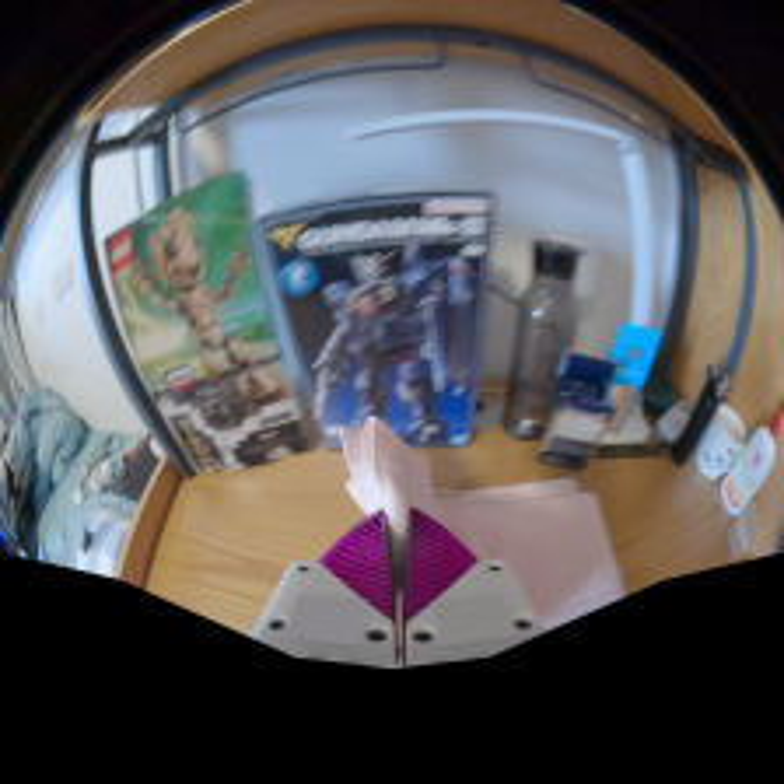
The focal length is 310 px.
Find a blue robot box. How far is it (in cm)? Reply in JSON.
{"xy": [383, 299], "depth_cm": 26.1}
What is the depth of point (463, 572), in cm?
9.2
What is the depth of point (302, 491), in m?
0.362
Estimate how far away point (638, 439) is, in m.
0.337
